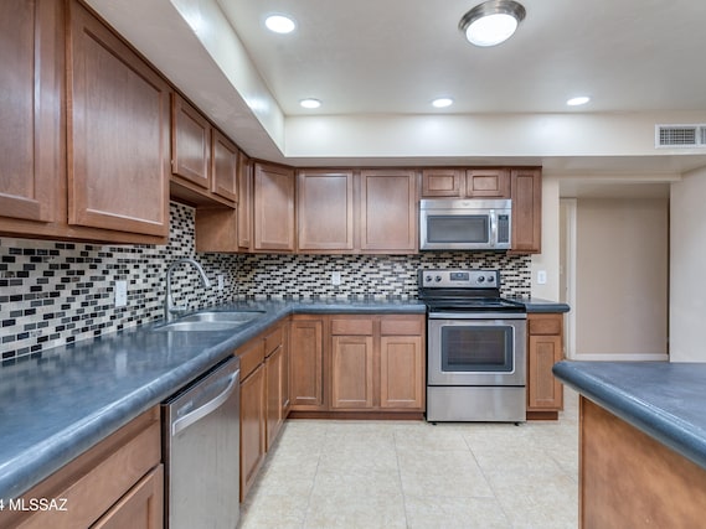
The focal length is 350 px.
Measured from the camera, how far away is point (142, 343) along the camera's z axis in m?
1.42

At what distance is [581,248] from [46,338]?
16.6 feet

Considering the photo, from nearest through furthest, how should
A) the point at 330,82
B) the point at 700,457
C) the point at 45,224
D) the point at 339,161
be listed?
the point at 700,457, the point at 45,224, the point at 330,82, the point at 339,161

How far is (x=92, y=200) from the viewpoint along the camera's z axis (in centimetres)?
114

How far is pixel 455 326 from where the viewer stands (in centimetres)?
266

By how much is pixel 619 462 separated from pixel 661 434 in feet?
1.11

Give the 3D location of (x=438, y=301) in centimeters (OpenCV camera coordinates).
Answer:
(73, 32, 296)

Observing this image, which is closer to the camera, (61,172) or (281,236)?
(61,172)

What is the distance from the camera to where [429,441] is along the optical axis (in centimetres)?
241

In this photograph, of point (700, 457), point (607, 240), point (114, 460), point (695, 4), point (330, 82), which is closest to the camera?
point (700, 457)

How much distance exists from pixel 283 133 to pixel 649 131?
2.84m

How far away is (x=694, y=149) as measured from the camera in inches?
104

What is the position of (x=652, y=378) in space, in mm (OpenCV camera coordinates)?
(800, 305, 922)

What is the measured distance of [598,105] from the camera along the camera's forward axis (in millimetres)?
2573

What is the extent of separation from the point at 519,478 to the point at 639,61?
252 centimetres

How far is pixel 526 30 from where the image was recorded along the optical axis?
176cm

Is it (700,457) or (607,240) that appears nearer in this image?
(700,457)

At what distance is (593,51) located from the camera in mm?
1916

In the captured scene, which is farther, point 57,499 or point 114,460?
point 114,460

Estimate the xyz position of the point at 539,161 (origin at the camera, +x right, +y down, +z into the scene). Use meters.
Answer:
(1.54, -0.85, 2.86)

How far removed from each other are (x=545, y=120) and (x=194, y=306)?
2.99 m

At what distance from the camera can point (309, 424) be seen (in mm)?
2683

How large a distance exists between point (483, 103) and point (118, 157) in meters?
2.38
